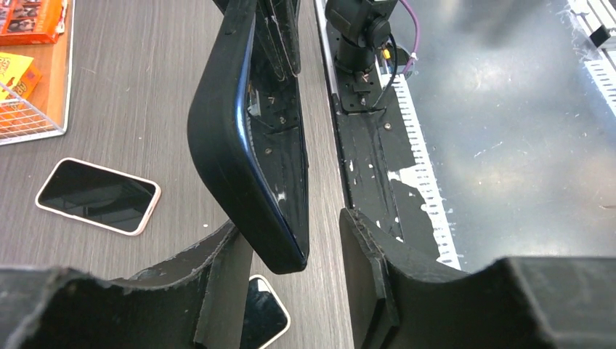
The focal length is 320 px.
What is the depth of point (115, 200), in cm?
41.9
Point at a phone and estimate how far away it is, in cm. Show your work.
Location: (91, 193)
Edges: (89, 223), (106, 168)
Size in pixels = √((106 − 89)² + (223 − 168)²) = 58 px
True size ≈ 7.7 cm
Distance from the camera = focal length × true size / size in pixels = 320 × 7.7 / 58 = 42.5 cm
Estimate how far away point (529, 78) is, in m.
0.54
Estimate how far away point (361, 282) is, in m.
0.10
